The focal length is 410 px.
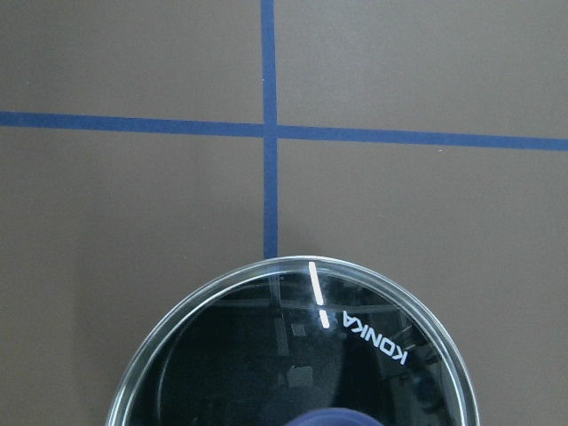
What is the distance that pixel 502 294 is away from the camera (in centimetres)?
31.1

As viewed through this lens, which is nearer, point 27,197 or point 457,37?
point 27,197

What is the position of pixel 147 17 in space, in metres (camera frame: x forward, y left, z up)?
(0.293, 0.097, 0.141)

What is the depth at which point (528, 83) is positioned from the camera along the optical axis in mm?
338

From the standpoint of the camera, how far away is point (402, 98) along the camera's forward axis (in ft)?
1.04

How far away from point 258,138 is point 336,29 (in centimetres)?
10.8

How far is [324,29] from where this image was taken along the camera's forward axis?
31.5 cm

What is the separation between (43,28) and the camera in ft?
0.92

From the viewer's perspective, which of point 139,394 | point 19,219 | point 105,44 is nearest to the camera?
point 139,394

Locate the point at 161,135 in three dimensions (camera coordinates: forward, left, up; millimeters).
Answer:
(285, 84, 55)

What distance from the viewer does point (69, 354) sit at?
258mm

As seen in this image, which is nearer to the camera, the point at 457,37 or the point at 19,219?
the point at 19,219

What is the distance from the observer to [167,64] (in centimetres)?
29.1

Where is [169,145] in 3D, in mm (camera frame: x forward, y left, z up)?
(285, 79, 48)

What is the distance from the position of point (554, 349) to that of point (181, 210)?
11.68 inches

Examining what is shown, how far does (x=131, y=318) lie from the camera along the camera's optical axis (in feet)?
0.88

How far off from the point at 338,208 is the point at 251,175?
0.220ft

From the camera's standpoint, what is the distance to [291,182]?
29.6cm

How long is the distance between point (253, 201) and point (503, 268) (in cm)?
19.7

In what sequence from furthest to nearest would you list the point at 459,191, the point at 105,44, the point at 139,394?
the point at 459,191
the point at 105,44
the point at 139,394

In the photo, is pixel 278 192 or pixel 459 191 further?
pixel 459 191

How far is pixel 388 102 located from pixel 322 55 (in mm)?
61

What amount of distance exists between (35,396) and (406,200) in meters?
0.28
